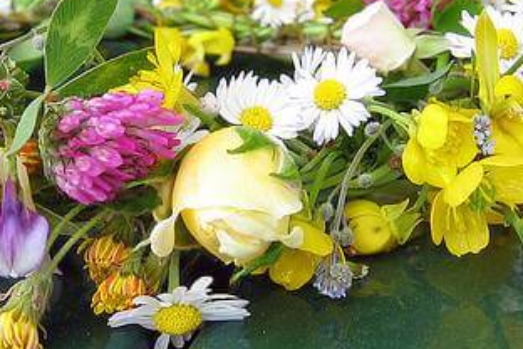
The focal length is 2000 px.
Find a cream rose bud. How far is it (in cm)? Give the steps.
Location: (232, 200)
Endpoints: (171, 205), (300, 195)
Size in the image = √((300 - 171)² + (205 - 195)²) = 129 px
Physical size ≈ 2.8 cm
Depth = focal length · physical size / size in the image = 2000 · 2.8 / 129 = 43.4 cm
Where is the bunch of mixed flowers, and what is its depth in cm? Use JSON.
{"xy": [136, 125], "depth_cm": 42.7}
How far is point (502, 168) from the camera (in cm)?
45.0
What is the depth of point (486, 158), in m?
0.45
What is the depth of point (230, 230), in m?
0.43
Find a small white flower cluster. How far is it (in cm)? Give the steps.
Location: (302, 96)
Endpoints: (208, 109), (379, 88)
Size in the image = √((379 - 208)² + (109 - 88)²) = 172 px
Physical size ≈ 4.0 cm
Depth = focal length · physical size / size in the image = 2000 · 4.0 / 172 = 46.5 cm
